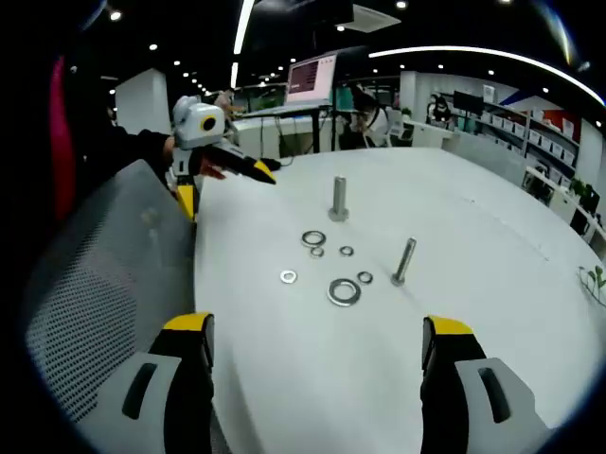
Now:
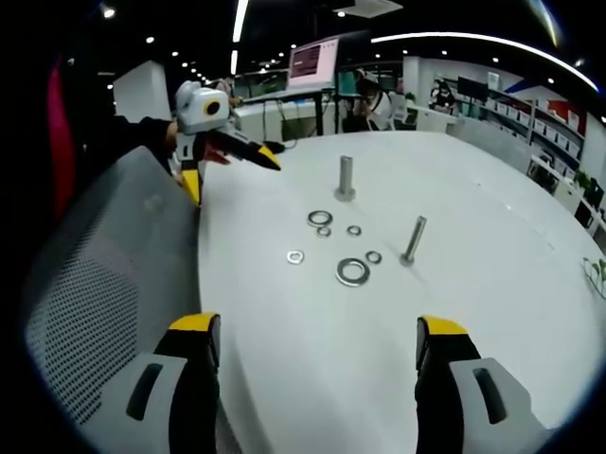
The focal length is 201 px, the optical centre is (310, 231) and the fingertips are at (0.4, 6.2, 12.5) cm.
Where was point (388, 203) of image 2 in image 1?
[381, 223]
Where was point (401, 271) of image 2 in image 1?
[391, 291]
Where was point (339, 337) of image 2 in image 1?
[331, 354]
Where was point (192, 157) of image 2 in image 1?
[188, 172]
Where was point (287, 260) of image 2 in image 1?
[280, 279]
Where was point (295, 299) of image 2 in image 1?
[289, 318]
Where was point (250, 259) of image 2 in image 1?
[244, 277]
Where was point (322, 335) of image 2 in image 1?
[314, 352]
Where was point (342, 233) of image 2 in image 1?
[335, 253]
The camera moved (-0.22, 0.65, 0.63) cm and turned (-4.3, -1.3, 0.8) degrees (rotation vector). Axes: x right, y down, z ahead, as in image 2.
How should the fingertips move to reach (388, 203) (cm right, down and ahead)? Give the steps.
Same point in image 1: (381, 223)
Lens distortion: small
With the camera's turn undone = (381, 223) rotated by (4.3, 1.3, -0.8) degrees = (386, 207)
Shift in y = 207 - 203 = 4 px, too small to triangulate
Estimated depth ≈ 30.0 cm
Right of the camera ≈ 12.4 cm
Down from the camera ≈ -4.3 cm
Offset = (right, down, depth) - fingertips = (12.4, -4.3, 30.0) - (0.4, 6.2, 12.5) = (12.0, -10.5, 17.5) cm
Between the fingers? no
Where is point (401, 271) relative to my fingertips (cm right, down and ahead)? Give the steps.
Same point in image 1: (391, 291)
Lens distortion: small
With the camera's turn undone = (391, 291) rotated by (4.3, 1.3, -0.8) degrees = (395, 274)
Shift in x = 395 - 401 = -6 px, too small to triangulate
Estimated depth ≈ 19.7 cm
Right of the camera ≈ 9.7 cm
Down from the camera ≈ 4.4 cm
Offset = (right, down, depth) - fingertips = (9.7, 4.4, 19.7) - (0.4, 6.2, 12.5) = (9.3, -1.8, 7.2) cm
Between the fingers? no
